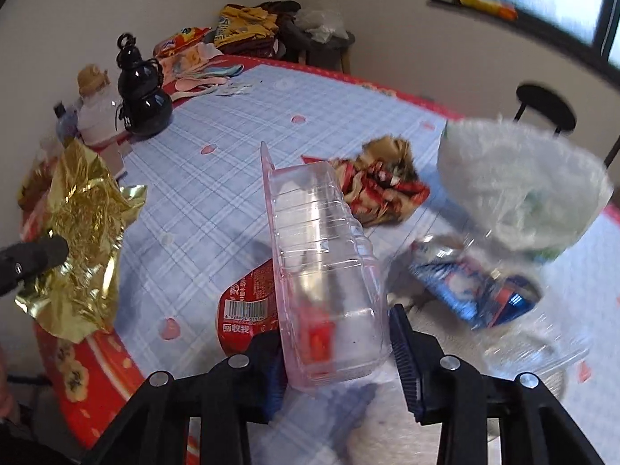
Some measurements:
A string stretched from the blister pack seen at (x=321, y=246) to the red-and-gold wrapper seen at (x=384, y=183) would measure 18.7 cm.
A string stretched from the white plastic bag seen at (x=518, y=183) to the blue wrapper seen at (x=469, y=291) would measure 12.6 cm.
To grasp the blister pack, the gripper must open about 4.6 cm.
Comparing how far the blister pack and the white plastic bag are from the camera, the nearer is the blister pack.
Of the blue wrapper seen at (x=469, y=291) and the red-and-gold wrapper seen at (x=384, y=183), the camera is farther from the red-and-gold wrapper.
